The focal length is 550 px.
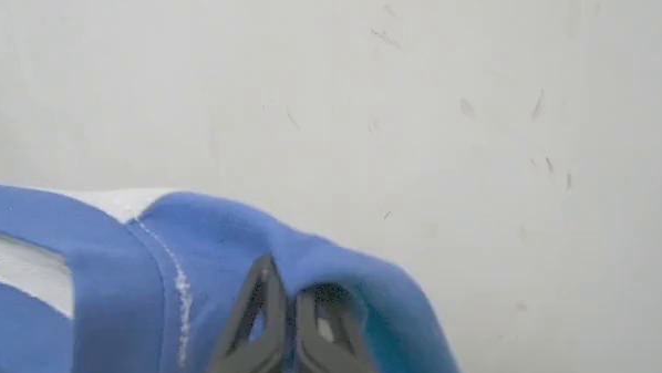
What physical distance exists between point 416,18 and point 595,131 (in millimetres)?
184

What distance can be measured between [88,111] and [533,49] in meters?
0.624

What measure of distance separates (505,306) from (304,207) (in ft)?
0.830

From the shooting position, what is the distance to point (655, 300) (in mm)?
518

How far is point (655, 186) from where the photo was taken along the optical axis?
478 millimetres

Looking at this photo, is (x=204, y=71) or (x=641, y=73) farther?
(x=204, y=71)

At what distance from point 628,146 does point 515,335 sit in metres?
0.241

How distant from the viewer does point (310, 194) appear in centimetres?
66.0

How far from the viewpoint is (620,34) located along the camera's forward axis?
1.456ft

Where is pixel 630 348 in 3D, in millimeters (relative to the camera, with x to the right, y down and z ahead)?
(291, 159, 548)

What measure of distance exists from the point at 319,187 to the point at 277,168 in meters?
0.060

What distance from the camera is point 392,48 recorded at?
21.13 inches

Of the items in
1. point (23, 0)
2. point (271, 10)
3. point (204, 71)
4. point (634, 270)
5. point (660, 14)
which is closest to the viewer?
point (660, 14)

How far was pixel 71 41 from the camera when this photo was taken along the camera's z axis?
753mm

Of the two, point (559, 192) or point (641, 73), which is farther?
point (559, 192)

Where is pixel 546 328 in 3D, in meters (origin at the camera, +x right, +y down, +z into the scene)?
(0.223, 0.149, 0.584)

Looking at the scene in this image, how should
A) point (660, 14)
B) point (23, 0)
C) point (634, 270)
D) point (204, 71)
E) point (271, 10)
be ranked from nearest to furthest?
point (660, 14) < point (634, 270) < point (271, 10) < point (204, 71) < point (23, 0)

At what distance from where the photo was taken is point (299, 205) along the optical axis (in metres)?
0.675

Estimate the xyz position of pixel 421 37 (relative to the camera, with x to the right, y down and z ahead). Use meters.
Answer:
(0.082, -0.138, 0.519)

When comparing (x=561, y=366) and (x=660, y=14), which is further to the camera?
(x=561, y=366)

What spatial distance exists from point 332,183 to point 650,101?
320 millimetres

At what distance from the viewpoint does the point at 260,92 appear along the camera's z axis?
634mm

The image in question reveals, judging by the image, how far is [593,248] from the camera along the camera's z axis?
1.725 ft
